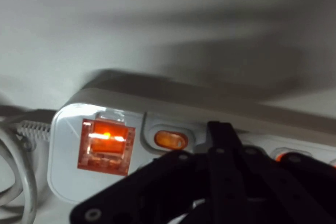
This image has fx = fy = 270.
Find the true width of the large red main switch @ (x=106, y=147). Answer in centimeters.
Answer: 3.3 cm
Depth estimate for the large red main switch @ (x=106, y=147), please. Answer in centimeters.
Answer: 17.2 cm
